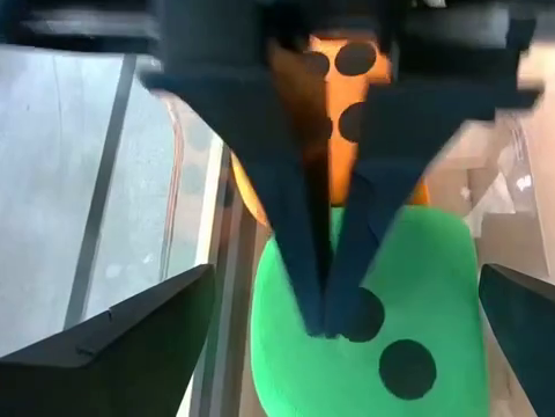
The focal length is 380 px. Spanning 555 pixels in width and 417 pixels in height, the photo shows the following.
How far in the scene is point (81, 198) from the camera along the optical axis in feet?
5.218

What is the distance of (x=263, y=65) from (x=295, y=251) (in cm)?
4.5

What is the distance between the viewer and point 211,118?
3.07 inches

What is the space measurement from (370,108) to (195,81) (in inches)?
1.27

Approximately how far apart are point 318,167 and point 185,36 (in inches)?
1.73

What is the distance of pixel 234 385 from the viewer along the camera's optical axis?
0.696 feet

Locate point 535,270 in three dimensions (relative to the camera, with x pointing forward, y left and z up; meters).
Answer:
(0.172, -0.128, -0.031)

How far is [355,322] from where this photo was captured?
11.9 centimetres

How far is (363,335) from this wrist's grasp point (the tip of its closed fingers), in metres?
0.023

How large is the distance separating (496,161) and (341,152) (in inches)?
4.42

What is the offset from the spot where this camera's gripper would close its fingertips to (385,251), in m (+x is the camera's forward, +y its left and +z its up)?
(0.015, -0.015, 0.006)

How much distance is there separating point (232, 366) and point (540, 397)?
0.168 meters

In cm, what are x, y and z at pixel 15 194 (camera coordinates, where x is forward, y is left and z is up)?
(177.2, 115.4, 6.3)

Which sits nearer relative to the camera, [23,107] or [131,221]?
[131,221]

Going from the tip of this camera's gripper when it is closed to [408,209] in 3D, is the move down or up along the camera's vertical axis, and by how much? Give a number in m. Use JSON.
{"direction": "up", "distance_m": 0.020}

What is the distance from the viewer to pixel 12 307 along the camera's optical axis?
156.3cm

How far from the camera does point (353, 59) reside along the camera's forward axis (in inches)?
5.75

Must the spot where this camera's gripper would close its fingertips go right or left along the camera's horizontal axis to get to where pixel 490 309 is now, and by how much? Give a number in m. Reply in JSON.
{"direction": "right", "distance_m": 0.037}

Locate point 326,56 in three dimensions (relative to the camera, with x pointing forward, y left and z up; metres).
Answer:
(0.151, -0.020, 0.062)

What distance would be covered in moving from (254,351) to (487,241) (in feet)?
0.434

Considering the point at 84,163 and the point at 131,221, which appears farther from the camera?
the point at 84,163

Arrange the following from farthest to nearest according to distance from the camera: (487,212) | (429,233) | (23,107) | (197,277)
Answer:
1. (23,107)
2. (487,212)
3. (429,233)
4. (197,277)

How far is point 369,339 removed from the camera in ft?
0.380

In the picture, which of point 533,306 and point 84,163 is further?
point 84,163

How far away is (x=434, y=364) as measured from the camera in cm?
10.7

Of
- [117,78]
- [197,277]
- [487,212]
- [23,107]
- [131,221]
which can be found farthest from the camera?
[23,107]

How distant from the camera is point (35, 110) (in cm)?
191.1
